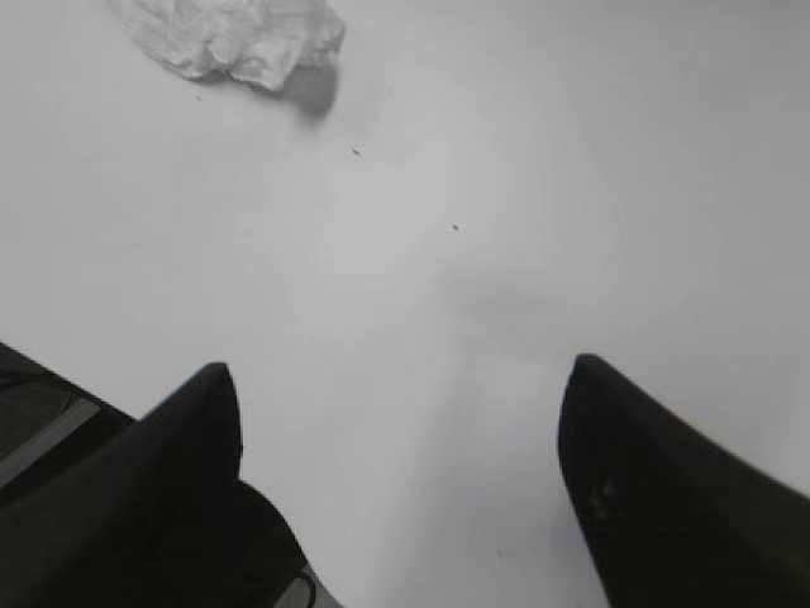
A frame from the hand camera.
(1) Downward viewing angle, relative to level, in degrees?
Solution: About 80°.
